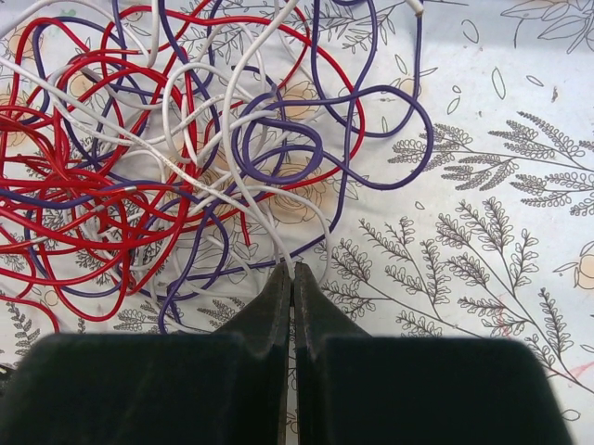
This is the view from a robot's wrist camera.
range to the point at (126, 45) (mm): 168
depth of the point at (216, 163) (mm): 160
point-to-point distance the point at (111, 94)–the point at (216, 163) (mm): 55
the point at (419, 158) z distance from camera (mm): 149
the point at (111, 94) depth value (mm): 159
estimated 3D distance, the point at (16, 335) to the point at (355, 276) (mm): 163
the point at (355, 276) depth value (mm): 151
